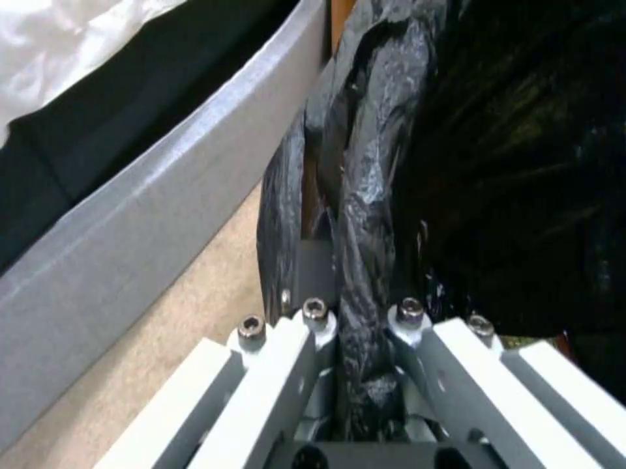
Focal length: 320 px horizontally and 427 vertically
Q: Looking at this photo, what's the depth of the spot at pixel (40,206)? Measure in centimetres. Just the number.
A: 39.5
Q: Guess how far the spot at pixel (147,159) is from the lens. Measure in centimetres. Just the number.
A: 48.7
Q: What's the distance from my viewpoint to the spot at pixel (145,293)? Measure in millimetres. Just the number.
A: 537
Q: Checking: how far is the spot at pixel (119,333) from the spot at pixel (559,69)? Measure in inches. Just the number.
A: 23.8
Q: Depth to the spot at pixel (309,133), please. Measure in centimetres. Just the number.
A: 14.1
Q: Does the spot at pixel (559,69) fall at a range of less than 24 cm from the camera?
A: yes
